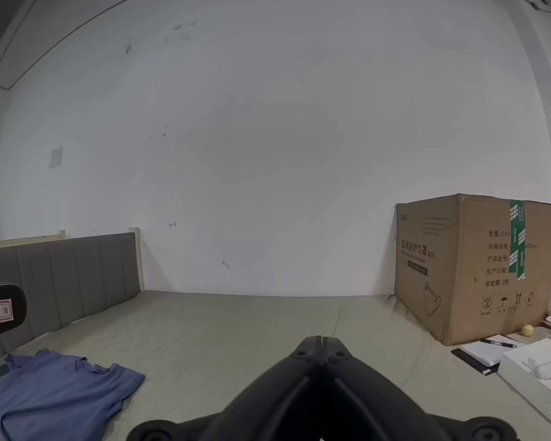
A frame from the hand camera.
pixel 502,321 z-depth: 0.52 metres
measured distance pixel 148,58 to pixel 218,238: 1.48 metres
sensor-to-pixel 148,58 distance: 1.42 metres
distance from camera to pixel 326,267: 1.21 metres
measured depth of pixel 507,295: 0.51 metres
measured depth of pixel 435,267: 0.70 metres
range to pixel 218,238: 1.31 metres
